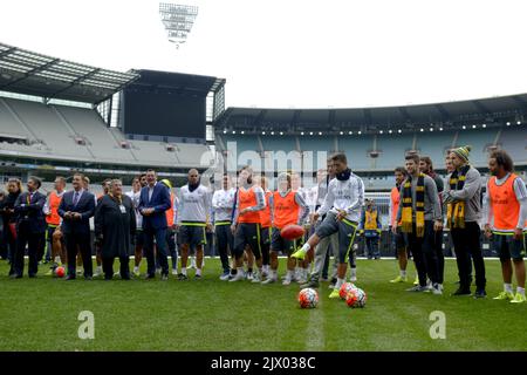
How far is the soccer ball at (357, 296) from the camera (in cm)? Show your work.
Edges: (345, 297), (366, 298)
True size: about 27.2 cm
Size in the image = sqrt((366 - 345)^2 + (298 - 297)^2) = 21 px
Focal length: about 550 px
Distance from the camera = focal length * true size / size in the image = 550 * 27.2 / 21 = 712.4 cm
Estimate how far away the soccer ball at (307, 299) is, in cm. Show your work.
Edges: (297, 298), (318, 298)
True size: about 26.1 cm
Size in the image = 318 - 297 = 21 px
Distance from the camera = focal length * true size / size in the image = 550 * 26.1 / 21 = 683.6 cm
